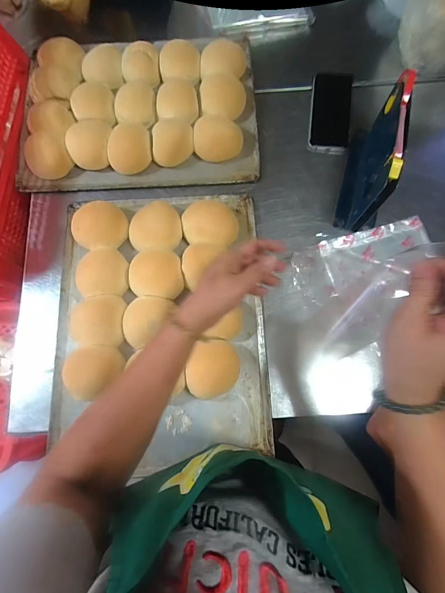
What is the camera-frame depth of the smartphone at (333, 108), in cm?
61.3
